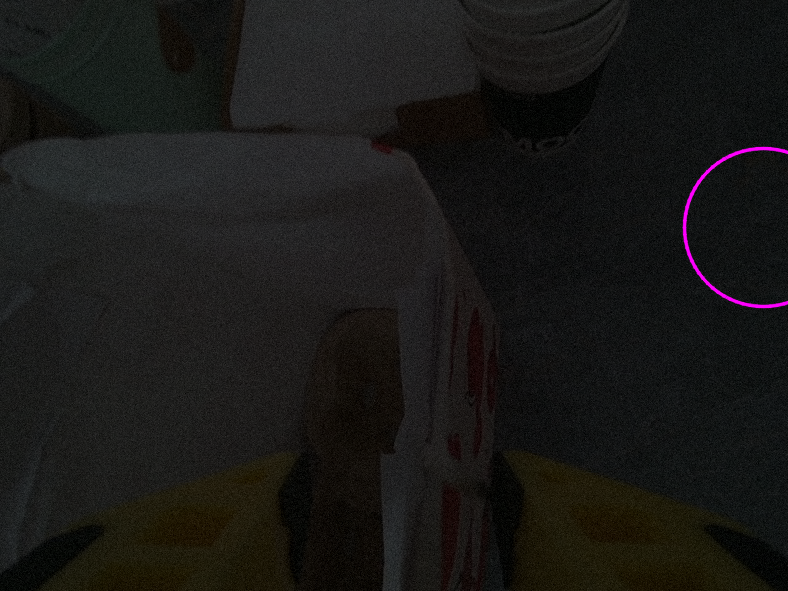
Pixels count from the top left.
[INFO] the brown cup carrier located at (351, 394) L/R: left
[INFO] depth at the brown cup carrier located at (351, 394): 321 mm
